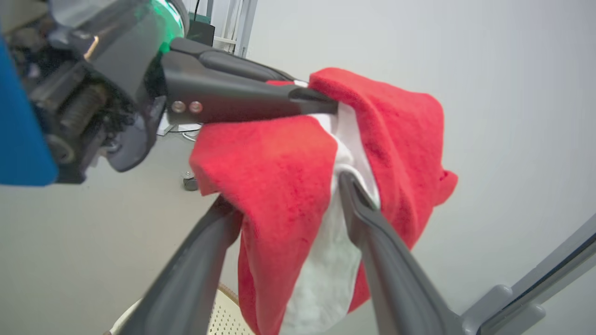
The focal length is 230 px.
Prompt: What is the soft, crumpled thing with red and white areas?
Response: A piece of cloth

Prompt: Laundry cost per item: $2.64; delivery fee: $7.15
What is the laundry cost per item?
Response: $2.64

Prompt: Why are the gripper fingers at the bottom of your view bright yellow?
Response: They aren't yellow; the fingers at the bottom of the view are dark grey or black.

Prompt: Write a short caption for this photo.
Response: A robot gripper holds up a bunched red and white cloth in front of a pale background.

Prompt: Estimate the depth separation of the surface at (141, 240) relative to the hanging cloth @ (280, 177).
Response: 0.522 m

Prompt: How far apart, point to point, are the hanging cloth @ (280, 177) and the surface at (501, 309)?
Response: 0.810 m

